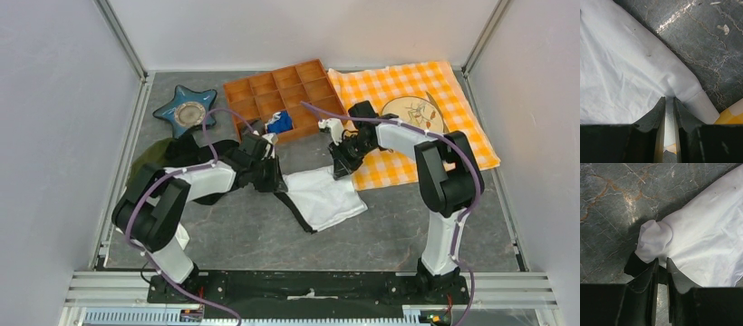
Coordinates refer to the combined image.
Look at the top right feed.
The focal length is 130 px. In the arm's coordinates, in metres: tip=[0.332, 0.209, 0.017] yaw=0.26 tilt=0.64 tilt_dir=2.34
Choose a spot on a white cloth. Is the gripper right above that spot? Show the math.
White cloth: pixel (614, 67)
Where the gripper would land: (669, 100)
Offset right in the image ≈ -0.071 m
Offset up in the image ≈ 0.032 m
Image right, in the arm's axes = (cos(yaw), sin(yaw)) = (cos(0.26), sin(0.26)) = (0.966, 0.257)
Image up, in the arm's axes = (-sin(yaw), cos(yaw)) = (-0.257, 0.966)
Move = offset right × image right + offset up × image up = -0.071 × (0.966, 0.257) + 0.032 × (-0.257, 0.966) = (-0.077, 0.013) m
New position = tip + move = (0.332, 0.209) + (-0.077, 0.013) = (0.255, 0.222) m
Length of the move = √((-0.077)² + 0.013²) = 0.078 m
Lined up (within 0.02 m)? 0.078 ≥ 0.02, so no
